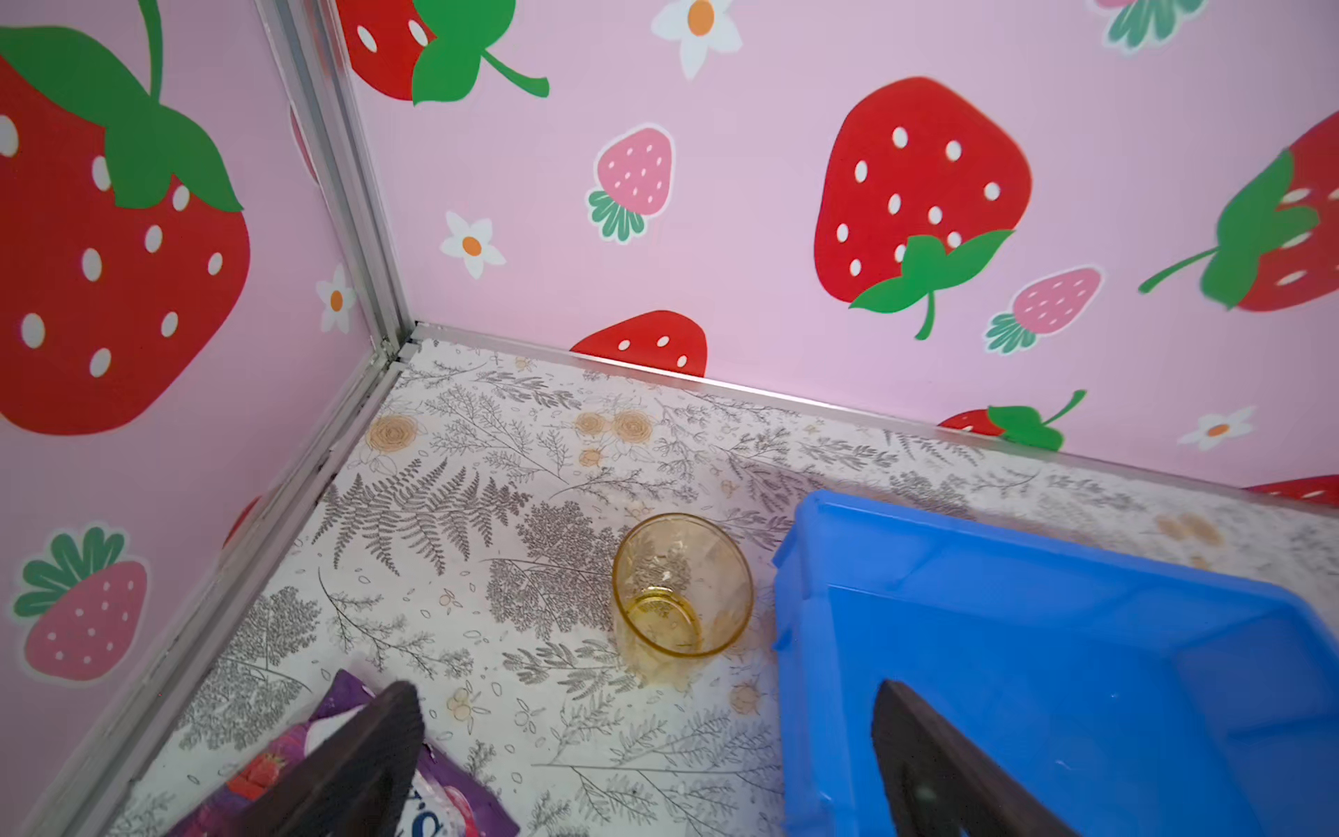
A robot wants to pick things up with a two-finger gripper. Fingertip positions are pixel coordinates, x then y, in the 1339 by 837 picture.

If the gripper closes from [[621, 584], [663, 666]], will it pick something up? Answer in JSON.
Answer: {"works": false, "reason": "too_narrow"}

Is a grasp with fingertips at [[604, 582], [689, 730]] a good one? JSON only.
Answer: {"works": false, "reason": "off_balance"}

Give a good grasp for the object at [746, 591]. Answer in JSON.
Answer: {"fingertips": [[606, 652], [751, 632]]}

